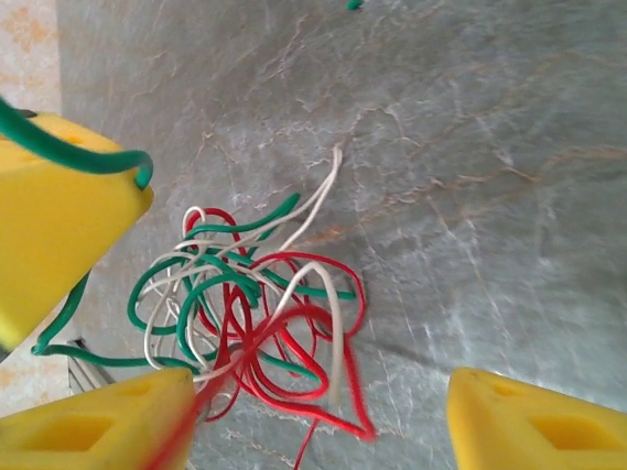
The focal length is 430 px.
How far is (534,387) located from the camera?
80mm

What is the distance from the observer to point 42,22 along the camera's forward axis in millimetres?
615

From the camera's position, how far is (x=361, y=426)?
7.07 inches

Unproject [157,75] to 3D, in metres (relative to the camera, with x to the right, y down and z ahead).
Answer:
(-0.119, -0.121, 0.324)

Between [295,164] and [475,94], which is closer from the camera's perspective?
[475,94]

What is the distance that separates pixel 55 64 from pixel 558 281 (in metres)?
0.729

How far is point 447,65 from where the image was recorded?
0.448 feet

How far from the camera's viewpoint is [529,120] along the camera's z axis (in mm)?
119

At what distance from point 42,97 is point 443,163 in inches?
26.61

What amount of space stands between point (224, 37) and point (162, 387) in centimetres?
21.7

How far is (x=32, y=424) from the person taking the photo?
6.9 cm

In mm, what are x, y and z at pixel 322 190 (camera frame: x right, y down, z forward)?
(4, -19, 188)

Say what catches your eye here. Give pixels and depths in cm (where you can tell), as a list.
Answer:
- cables (255, 307)
- table (492, 131): 12.7 cm
- red cable (177, 439)

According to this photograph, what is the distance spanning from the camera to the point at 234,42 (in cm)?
23.5

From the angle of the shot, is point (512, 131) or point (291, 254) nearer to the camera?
point (512, 131)

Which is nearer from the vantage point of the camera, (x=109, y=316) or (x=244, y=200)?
(x=244, y=200)

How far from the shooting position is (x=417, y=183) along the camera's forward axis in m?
0.150

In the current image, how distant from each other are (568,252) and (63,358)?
750 mm
